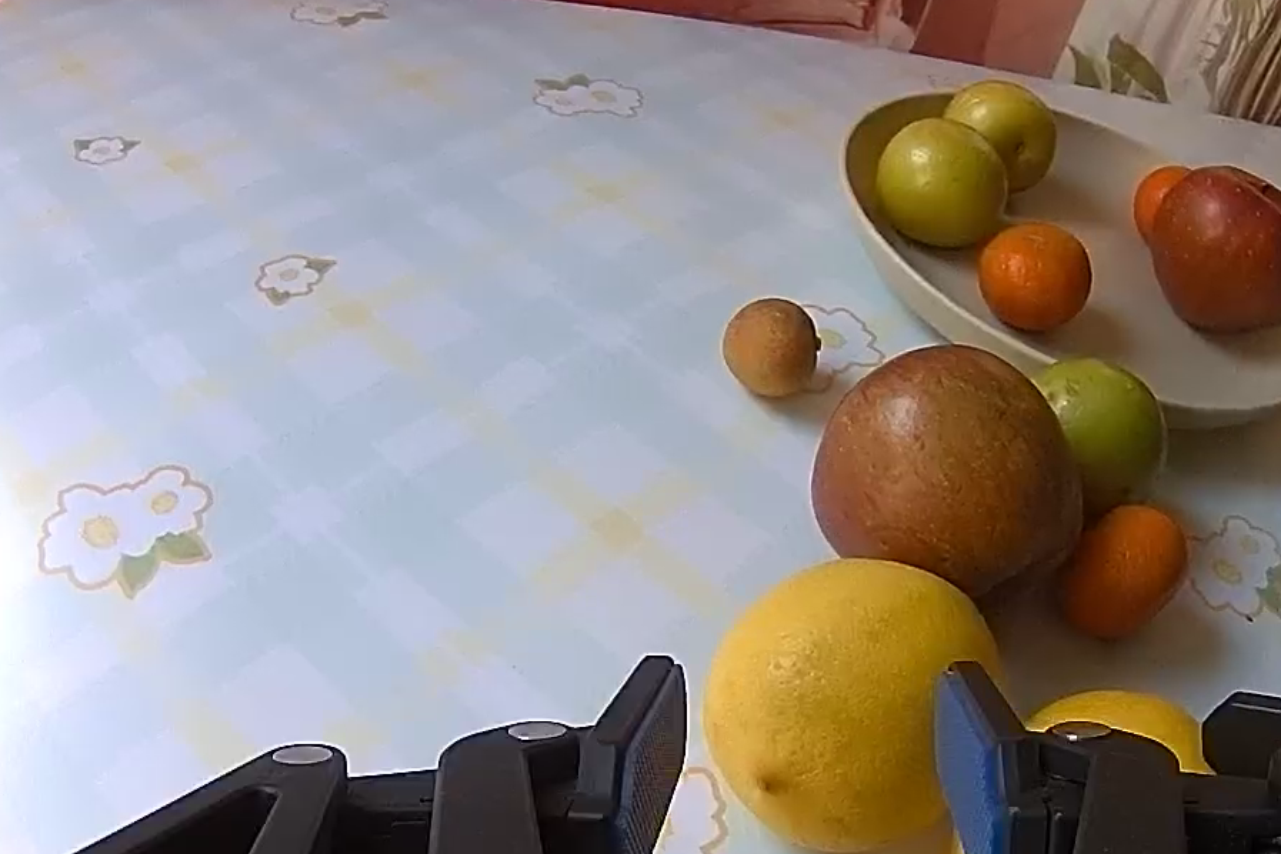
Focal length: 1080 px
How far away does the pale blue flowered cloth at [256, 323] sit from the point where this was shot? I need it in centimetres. about 28 centimetres
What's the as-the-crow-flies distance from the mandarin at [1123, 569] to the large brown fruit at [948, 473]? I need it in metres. about 0.06 metres
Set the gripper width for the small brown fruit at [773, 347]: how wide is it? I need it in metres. about 0.03 metres
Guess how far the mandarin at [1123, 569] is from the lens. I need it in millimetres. about 251 millimetres
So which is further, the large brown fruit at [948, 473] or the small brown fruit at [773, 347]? the small brown fruit
